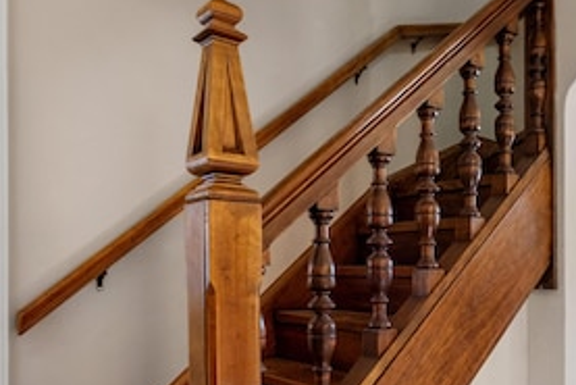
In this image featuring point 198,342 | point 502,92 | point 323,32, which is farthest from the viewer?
point 323,32

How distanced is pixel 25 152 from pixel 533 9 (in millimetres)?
1785

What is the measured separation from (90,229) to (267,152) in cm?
78

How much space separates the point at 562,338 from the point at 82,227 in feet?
5.59

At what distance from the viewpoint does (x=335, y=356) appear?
6.69 feet

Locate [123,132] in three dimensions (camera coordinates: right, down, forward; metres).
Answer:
(-0.55, -0.19, 2.30)

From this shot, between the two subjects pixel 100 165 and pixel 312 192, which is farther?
pixel 100 165

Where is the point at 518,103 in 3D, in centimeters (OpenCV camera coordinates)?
(95, -36, 241)

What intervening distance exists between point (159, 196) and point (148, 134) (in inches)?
8.8

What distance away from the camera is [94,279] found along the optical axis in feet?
7.08

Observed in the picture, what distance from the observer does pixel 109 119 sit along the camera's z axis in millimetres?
2277

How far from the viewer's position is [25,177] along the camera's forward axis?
211 centimetres

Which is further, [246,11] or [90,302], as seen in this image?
[246,11]

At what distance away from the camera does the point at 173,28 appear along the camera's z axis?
2.45m

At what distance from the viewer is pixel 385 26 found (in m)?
3.08

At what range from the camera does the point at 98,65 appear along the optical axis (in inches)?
90.0

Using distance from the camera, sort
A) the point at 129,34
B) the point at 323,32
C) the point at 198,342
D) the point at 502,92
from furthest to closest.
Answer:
the point at 323,32 > the point at 129,34 > the point at 502,92 > the point at 198,342

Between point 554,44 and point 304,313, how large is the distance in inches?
53.3

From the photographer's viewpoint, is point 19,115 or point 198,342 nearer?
point 198,342

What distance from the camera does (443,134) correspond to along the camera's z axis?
3.23 m

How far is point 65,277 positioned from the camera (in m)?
2.11

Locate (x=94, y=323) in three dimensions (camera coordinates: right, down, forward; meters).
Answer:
(-0.64, 0.46, 2.16)

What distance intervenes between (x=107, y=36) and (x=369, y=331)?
1.40 meters
